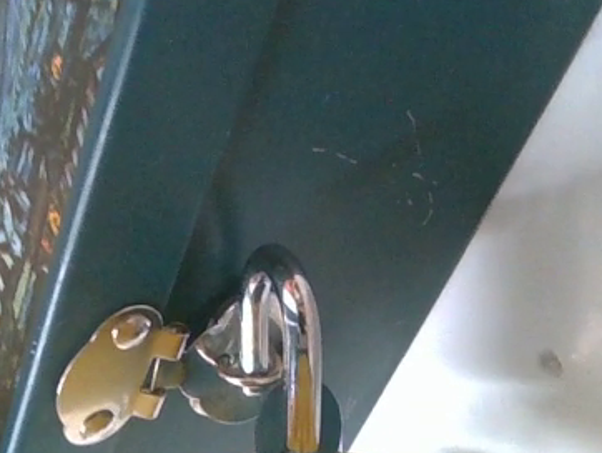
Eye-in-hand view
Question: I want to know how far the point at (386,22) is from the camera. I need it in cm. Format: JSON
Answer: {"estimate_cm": 7.8}

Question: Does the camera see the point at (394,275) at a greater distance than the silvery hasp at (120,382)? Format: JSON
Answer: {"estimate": true}

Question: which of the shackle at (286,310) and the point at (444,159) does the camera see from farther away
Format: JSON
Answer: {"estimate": "point at (444,159)"}

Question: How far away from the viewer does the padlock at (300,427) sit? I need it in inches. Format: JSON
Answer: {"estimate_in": 2.9}

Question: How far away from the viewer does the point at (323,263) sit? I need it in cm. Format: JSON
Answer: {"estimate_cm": 9.7}

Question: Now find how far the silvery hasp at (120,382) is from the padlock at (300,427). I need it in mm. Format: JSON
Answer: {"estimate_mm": 24}

